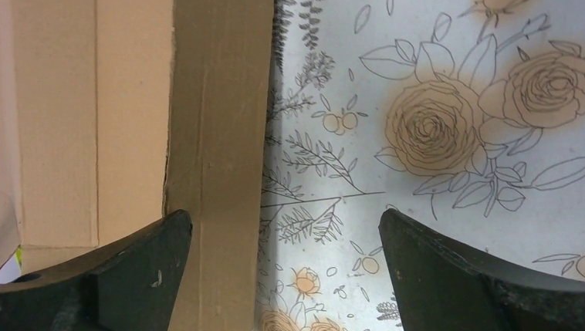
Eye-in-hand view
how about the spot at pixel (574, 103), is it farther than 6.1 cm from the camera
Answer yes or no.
yes

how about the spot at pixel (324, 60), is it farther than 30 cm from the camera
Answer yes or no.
no

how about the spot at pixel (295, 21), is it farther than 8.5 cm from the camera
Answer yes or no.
yes

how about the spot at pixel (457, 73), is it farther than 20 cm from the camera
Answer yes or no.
no

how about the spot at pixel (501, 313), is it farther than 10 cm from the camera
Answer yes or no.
no

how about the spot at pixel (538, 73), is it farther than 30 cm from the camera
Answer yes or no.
no

